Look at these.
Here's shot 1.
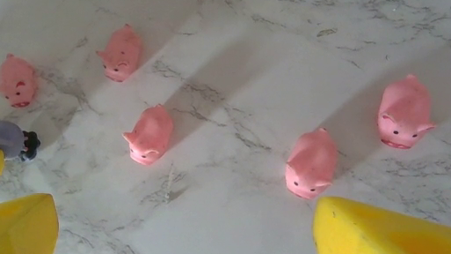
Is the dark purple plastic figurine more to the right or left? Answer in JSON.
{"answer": "left"}
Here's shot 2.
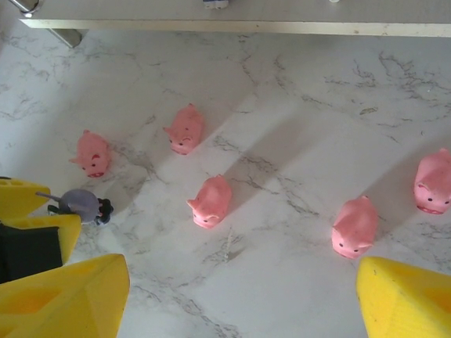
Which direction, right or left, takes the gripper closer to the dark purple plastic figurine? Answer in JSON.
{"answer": "left"}
